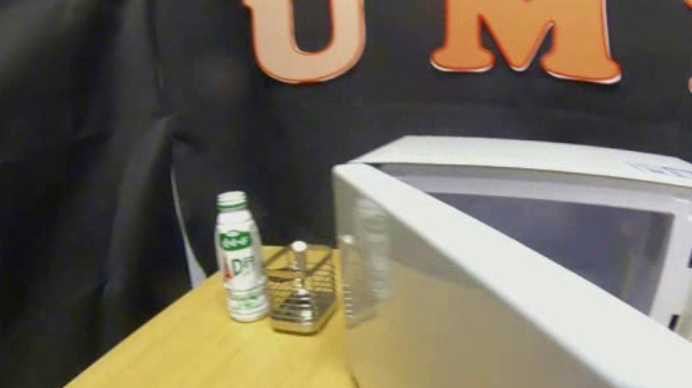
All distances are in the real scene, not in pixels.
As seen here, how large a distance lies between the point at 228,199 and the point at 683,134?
31.04 inches

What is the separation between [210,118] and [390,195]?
82.6cm

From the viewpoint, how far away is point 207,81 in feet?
3.15

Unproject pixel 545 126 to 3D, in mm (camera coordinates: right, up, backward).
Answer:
(356, 160, -735)

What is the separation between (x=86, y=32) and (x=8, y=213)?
1.488 ft

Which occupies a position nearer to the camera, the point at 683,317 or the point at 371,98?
the point at 683,317

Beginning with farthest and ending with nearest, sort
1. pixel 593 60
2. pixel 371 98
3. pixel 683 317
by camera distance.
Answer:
pixel 371 98 > pixel 593 60 > pixel 683 317

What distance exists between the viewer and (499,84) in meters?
0.75

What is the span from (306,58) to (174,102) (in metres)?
0.35

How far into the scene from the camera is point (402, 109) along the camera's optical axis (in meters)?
0.83

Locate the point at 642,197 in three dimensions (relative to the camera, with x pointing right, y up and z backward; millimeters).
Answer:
(243, 12, -303)

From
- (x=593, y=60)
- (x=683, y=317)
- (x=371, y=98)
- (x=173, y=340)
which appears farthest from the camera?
(x=371, y=98)

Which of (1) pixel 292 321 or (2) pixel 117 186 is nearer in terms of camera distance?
(1) pixel 292 321

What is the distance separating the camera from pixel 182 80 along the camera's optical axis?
96.5 cm

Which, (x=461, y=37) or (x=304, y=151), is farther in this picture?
(x=304, y=151)

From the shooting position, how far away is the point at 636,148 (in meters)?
0.67

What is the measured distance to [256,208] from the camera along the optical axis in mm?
1023

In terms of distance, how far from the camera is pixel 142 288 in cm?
94.4

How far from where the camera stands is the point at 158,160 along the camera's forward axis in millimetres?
971

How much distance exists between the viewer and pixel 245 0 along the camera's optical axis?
0.88 meters

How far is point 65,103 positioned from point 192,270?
0.62 metres

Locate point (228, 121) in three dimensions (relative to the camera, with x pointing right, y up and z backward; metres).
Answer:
(-0.268, 0.204, -0.977)

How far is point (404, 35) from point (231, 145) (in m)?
0.48
